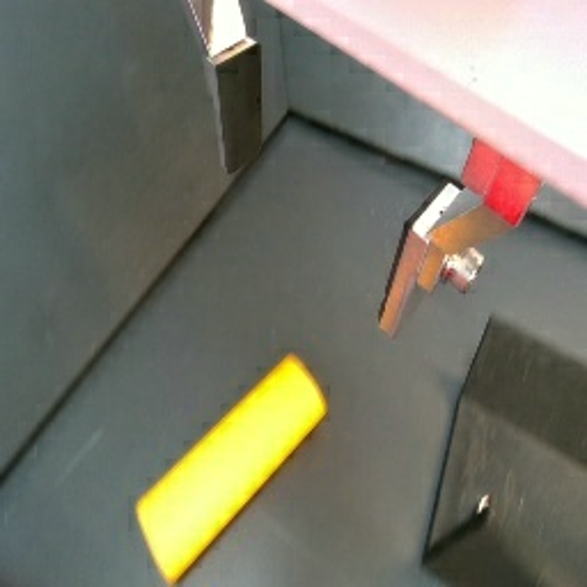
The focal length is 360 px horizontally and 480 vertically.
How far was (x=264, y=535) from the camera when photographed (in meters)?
0.18

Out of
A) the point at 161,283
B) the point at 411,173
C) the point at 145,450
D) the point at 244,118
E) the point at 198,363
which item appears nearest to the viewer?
the point at 244,118

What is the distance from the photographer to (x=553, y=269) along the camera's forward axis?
0.27 metres

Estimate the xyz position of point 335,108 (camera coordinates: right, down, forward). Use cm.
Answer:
(4.6, -13.2, 33.6)

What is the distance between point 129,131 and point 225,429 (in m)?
0.17

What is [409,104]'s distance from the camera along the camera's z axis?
31.3 cm

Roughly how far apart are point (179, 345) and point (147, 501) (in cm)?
8.2

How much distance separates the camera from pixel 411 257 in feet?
0.37

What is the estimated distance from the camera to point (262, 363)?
0.761ft

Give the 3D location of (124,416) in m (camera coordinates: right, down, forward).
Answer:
(-0.097, 0.054, 0.215)

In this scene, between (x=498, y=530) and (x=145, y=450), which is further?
(x=145, y=450)

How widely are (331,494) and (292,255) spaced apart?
0.13 m

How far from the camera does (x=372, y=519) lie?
0.19 metres

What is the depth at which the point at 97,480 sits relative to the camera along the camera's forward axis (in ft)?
0.65

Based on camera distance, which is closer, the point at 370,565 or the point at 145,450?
the point at 370,565

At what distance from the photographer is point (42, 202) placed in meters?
0.21

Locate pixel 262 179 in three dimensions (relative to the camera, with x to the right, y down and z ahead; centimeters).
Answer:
(-2.1, -7.6, 31.5)

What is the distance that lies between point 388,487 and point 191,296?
15.8 centimetres

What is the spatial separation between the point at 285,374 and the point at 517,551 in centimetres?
11.8

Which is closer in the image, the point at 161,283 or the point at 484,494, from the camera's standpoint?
the point at 484,494

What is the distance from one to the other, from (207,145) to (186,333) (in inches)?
4.67

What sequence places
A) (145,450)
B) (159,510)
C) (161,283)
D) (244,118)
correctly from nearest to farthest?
(244,118) < (159,510) < (145,450) < (161,283)

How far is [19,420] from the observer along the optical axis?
0.652 feet
